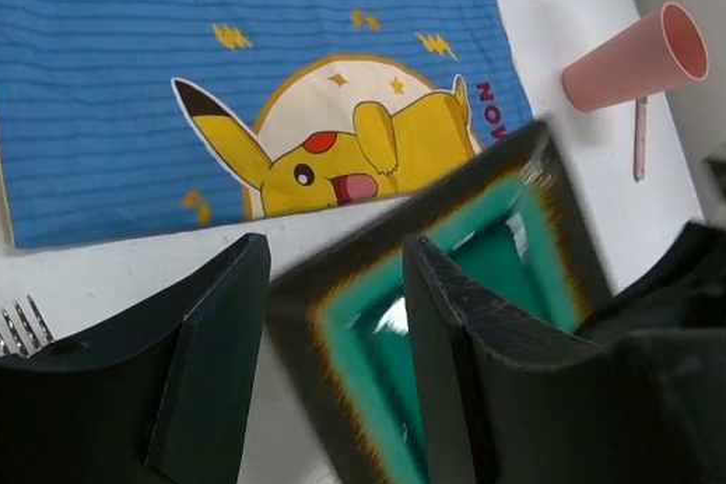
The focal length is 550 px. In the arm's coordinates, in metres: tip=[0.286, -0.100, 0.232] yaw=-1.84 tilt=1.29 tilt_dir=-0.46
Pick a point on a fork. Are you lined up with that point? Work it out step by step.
Fork: pixel (0, 339)
Where the gripper would land, going straight down: (150, 317)
Offset right in the picture ≈ -0.075 m
Offset up in the picture ≈ -0.014 m
Picture right, in the arm's axes = (cos(yaw), sin(yaw)) = (cos(-1.84), sin(-1.84)) = (-0.266, -0.964)
Picture up, in the arm's axes = (-sin(yaw), cos(yaw)) = (0.964, -0.266)
Move = offset right * picture right + offset up * picture up = -0.075 * (-0.266, -0.964) + (-0.014) * (0.964, -0.266) = (0.006, 0.076) m
Goal = tip + move = (0.286, -0.100) + (0.006, 0.076) = (0.292, -0.024) m
Distance to move = sqrt(0.006^2 + 0.076^2) = 0.076 m
Lined up (within 0.02 m)? 0.076 >= 0.02, so no
